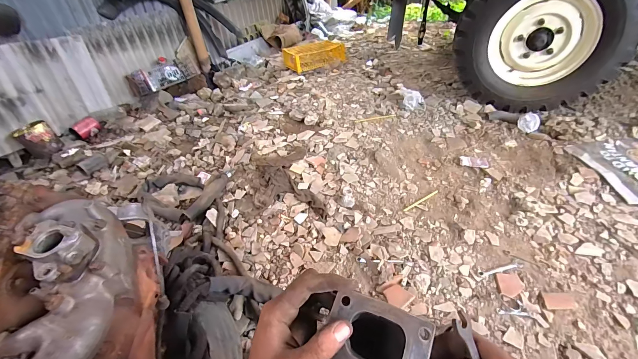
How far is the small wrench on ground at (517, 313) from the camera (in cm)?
88.4
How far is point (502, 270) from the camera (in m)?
0.971
